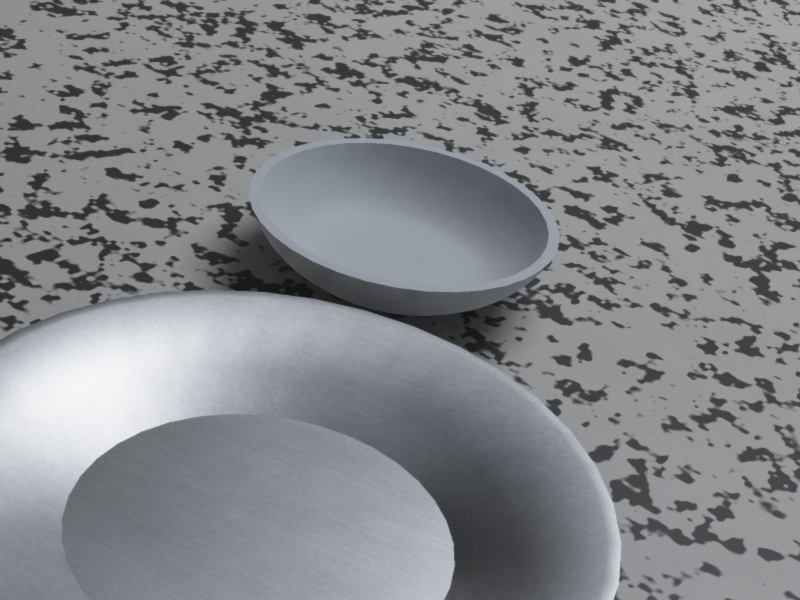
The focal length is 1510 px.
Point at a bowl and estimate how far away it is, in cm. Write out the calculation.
Position in the image: (402, 225)
Edges: (251, 202), (554, 253)
Size in pixels = sqrt((554 - 251)**2 + (253 - 202)**2) = 307 px
Physical size ~ 8.2 cm
Depth = focal length * physical size / size in pixels = 1510 * 8.2 / 307 = 40.3 cm
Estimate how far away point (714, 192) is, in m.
0.505
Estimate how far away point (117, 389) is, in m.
0.341
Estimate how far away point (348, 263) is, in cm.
41.7
